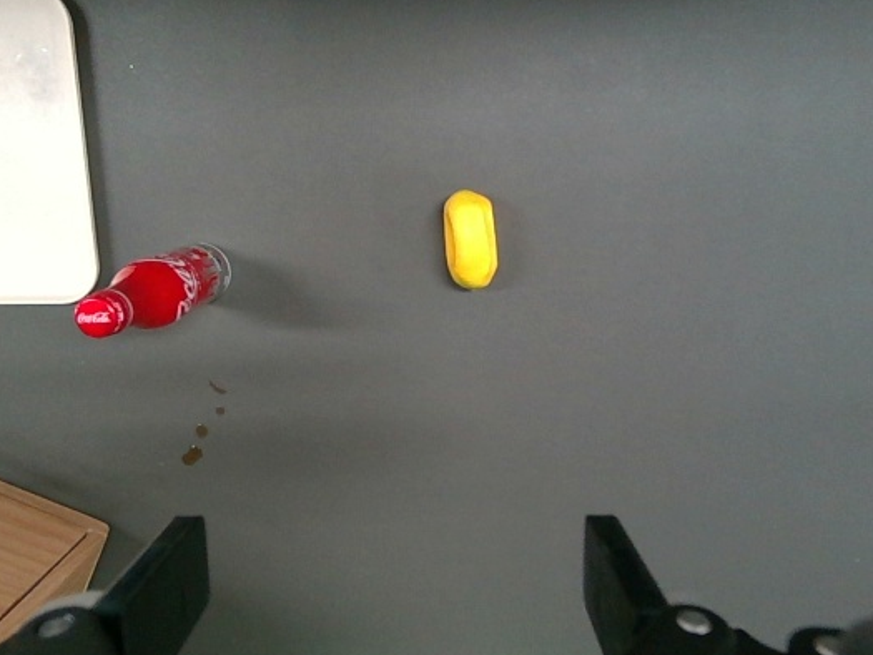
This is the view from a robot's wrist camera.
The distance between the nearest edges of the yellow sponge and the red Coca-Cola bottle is 19 centimetres.
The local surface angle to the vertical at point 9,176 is 90 degrees.
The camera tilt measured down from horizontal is 77 degrees.
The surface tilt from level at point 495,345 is 0 degrees.
